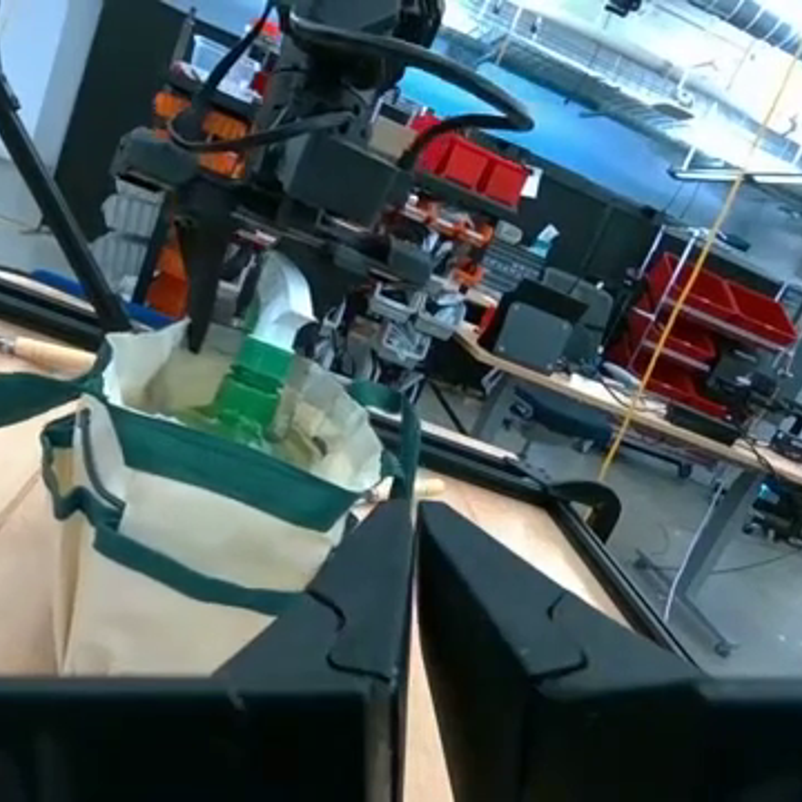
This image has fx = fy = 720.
- Please estimate how far the bag located at (x=203, y=524) lies ahead of the gripper tips along its pointing axis.
A. 0.13 metres
B. 0.03 metres
C. 0.07 metres
- A
- Is the bag located at (x=203, y=524) leftwards compared to the claw?
A. Yes
B. No
- A
